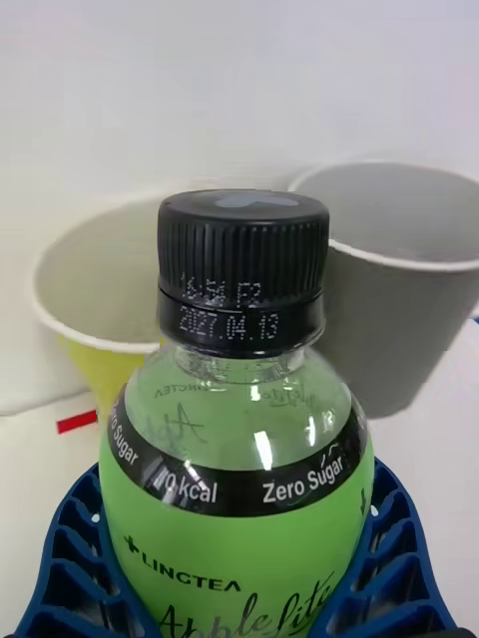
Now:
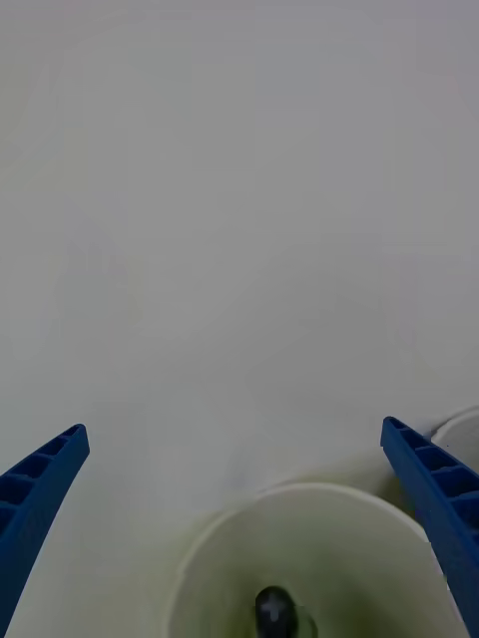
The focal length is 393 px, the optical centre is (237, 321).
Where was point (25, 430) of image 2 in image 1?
out of view
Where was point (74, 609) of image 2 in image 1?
out of view
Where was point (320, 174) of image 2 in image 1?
out of view
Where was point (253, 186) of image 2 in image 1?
out of view
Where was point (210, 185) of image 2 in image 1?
out of view
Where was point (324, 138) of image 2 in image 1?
out of view
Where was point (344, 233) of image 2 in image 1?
out of view
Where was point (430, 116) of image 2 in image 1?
out of view
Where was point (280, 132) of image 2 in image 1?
out of view
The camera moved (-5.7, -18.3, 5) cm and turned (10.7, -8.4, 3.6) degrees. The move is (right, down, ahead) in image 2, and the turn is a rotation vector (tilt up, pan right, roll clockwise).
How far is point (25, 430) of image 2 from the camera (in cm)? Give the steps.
Match in image 1: out of view, so can't triangulate
Depth ~ 26.8 cm
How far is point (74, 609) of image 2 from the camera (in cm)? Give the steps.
Match in image 1: out of view, so can't triangulate
Depth ~ 33.7 cm
